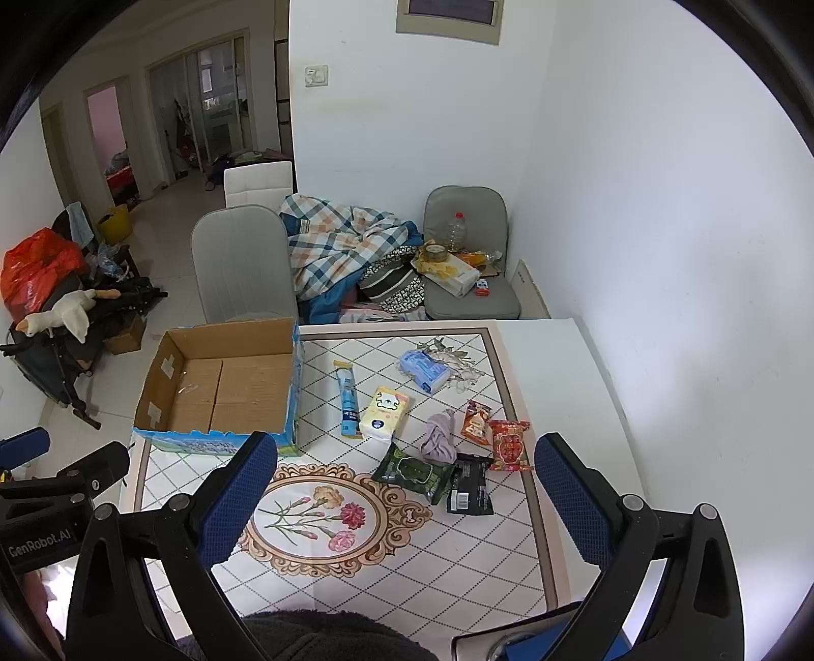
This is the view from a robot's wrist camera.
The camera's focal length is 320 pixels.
Q1. Depth reading at the empty open cardboard box at pixel (224, 392)?
(A) 59.1 centimetres (B) 126.4 centimetres
A1. A

Q2. Quick one: is the yellow tissue pack at pixel (385, 412) under 20 centimetres wide?
(A) No (B) Yes
A2. B

Q3. Is the blue mask pack at pixel (425, 371) nearer to the camera than the black packet at pixel (469, 491), or the other way round?
(A) the black packet (B) the blue mask pack
A3. A

Q4. Work out which of the blue tube at pixel (347, 399) and the green wipes pack at pixel (413, 473) is closer to the camera.
(A) the blue tube (B) the green wipes pack
A4. B

Q5. The lilac cloth at pixel (440, 439) and the green wipes pack at pixel (413, 473): distance?
(A) 15.8 centimetres (B) 61.1 centimetres (C) 8.0 centimetres (D) 31.1 centimetres
A5. C

